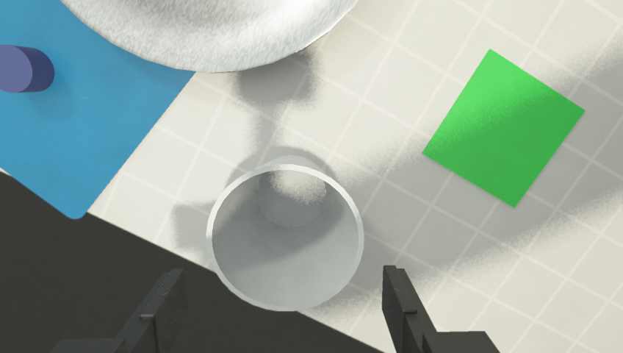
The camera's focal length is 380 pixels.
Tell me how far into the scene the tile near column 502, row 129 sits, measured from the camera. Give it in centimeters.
about 28.7 cm

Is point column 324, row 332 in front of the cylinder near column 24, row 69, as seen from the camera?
no

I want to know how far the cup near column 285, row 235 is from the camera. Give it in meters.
about 0.289 m

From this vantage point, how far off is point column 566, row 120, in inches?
about 11.3 in

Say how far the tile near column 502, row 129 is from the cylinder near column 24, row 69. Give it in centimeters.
about 33.4 cm

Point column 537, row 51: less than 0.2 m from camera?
no

